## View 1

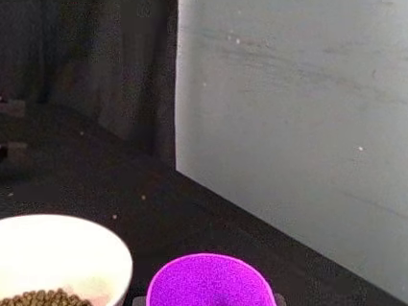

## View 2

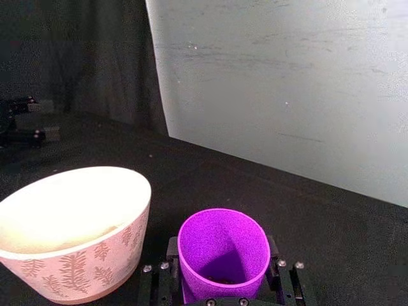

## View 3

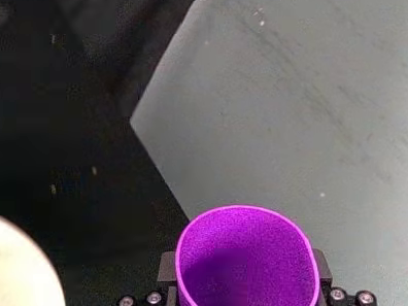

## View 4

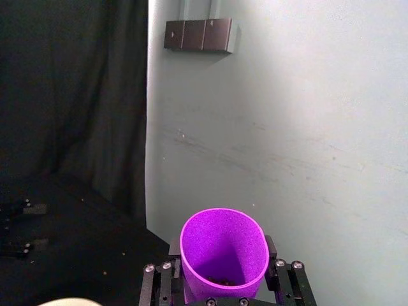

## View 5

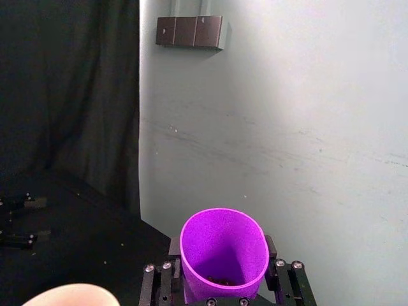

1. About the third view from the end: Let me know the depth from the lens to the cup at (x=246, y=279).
17.2 centimetres
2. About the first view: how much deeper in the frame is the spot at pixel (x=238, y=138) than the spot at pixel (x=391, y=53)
26.5 centimetres
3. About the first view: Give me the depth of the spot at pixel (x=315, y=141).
74.4 centimetres
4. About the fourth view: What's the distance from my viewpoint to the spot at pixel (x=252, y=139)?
74.8 centimetres
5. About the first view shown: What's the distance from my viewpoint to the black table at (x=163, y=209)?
47.4 centimetres
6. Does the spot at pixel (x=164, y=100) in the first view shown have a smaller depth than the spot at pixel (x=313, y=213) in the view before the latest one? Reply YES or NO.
NO
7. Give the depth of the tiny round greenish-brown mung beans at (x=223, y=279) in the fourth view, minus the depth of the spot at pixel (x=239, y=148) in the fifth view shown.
-62.3 centimetres
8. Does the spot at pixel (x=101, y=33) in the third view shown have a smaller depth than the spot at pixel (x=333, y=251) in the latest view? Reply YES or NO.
NO
